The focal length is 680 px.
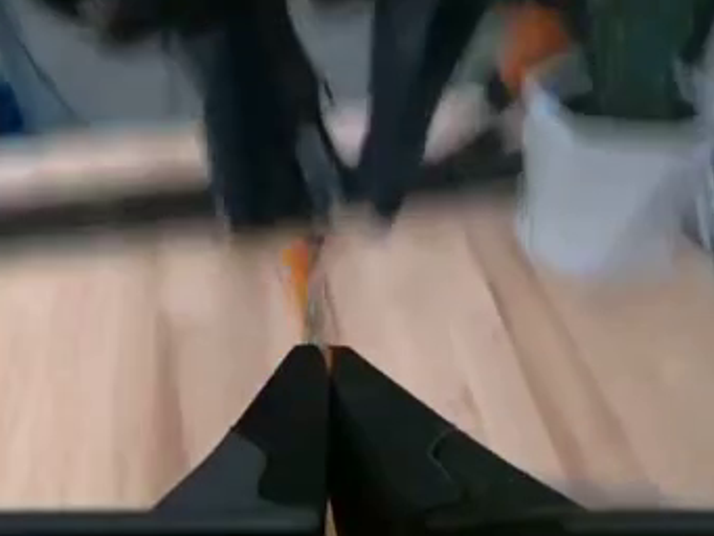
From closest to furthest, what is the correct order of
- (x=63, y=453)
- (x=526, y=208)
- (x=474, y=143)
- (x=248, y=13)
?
(x=248, y=13) → (x=63, y=453) → (x=526, y=208) → (x=474, y=143)

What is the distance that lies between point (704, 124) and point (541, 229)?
14.0 cm

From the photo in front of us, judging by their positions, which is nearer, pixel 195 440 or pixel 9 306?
pixel 195 440

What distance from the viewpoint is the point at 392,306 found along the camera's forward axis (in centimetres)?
57.5

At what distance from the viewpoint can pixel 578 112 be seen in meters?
0.555

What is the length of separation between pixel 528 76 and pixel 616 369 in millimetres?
245

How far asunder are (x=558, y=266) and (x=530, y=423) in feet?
0.536

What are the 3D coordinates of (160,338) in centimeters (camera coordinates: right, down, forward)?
(-16.3, 5.8, 54.3)

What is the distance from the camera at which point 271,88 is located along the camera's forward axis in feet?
0.678

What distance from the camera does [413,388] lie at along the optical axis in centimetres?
51.3

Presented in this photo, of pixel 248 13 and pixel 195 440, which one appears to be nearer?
pixel 248 13

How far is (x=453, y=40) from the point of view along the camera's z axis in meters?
0.181

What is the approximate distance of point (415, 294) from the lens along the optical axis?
58.7 centimetres

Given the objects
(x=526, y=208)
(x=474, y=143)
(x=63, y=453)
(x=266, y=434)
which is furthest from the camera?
(x=474, y=143)

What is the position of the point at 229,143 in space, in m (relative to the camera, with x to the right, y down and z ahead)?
(-0.038, -0.037, 0.198)

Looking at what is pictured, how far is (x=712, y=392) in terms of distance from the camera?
51.8 cm

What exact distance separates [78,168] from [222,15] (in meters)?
0.583

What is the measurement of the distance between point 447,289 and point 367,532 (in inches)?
20.51

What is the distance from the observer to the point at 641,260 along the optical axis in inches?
23.30

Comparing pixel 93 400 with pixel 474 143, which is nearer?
pixel 93 400

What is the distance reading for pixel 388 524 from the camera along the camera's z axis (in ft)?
0.225

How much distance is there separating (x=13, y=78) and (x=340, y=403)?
2458 mm

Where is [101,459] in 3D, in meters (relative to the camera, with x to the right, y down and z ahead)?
(-0.180, 0.136, 0.459)
